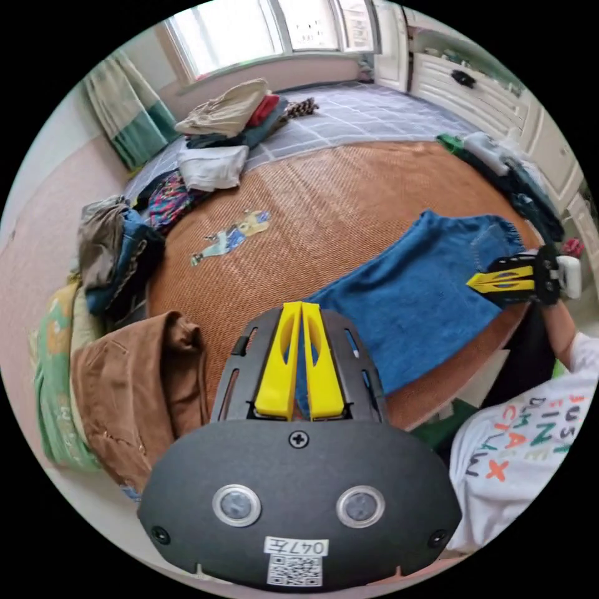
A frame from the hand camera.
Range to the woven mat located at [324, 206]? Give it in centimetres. Estimated at 56.7 cm.
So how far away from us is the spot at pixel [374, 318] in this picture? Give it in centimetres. I'd estimate 41.4 cm.
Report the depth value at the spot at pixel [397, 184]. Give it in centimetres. 58.5 cm from the camera.
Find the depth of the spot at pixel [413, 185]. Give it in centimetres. Estimated at 57.9 cm.
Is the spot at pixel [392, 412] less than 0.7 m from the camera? yep
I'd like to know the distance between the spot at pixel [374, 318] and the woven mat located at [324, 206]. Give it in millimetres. I'd say 424 mm.
